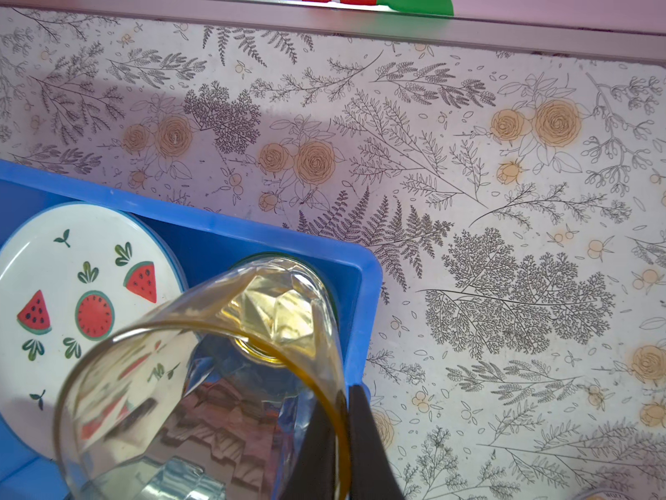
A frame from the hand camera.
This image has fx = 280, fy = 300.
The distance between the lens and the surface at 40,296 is 26.7 cm.
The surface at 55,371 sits 26.4 cm from the camera.
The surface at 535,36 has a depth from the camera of 24.7 cm.
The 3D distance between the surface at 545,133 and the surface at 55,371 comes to 48.0 cm.
